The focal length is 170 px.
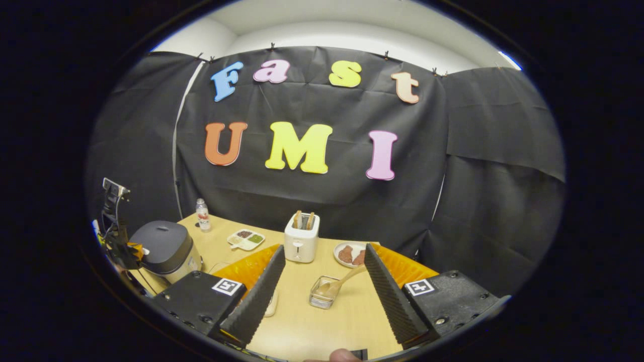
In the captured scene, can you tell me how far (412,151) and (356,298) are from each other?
916 mm

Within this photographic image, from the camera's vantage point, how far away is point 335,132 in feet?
2.895

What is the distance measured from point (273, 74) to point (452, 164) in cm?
134.0

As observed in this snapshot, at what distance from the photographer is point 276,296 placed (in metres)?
0.380

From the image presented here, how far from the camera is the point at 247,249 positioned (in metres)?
0.604

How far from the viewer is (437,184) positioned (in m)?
0.869

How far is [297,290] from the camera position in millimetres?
425

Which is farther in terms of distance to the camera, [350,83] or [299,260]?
[350,83]

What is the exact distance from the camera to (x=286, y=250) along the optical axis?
1.910ft

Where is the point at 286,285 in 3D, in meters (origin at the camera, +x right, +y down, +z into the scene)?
(-0.130, 0.395, 0.446)

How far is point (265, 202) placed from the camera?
913 millimetres

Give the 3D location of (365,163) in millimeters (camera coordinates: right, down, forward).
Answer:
(229, -131, 886)

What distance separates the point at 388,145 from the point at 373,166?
0.167 meters

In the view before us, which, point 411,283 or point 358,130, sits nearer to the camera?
point 411,283

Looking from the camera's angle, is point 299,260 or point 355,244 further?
point 355,244

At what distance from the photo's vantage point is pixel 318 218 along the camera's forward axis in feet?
2.380

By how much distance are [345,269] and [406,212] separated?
57.3 centimetres
